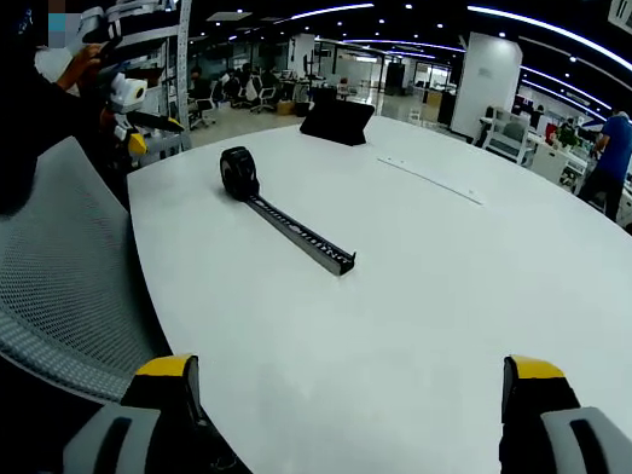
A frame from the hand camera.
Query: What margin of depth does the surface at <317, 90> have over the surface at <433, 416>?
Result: About 444 centimetres
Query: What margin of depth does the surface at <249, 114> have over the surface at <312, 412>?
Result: About 433 centimetres
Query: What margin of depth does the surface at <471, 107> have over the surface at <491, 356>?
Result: About 380 centimetres
